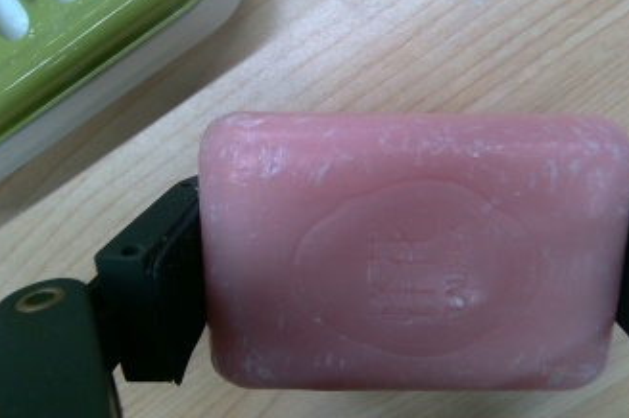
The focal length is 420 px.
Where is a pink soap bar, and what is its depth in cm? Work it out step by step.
Pixel: (417, 232)
Endpoints: (206, 251), (622, 251)
Apparent size = 622 - 206 = 416 px
Physical size ~ 7.1 cm
Depth = focal length * physical size / apparent size = 420 * 7.1 / 416 = 7.2 cm
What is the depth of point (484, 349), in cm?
7.1
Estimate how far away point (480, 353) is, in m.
0.07
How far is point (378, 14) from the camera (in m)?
0.12
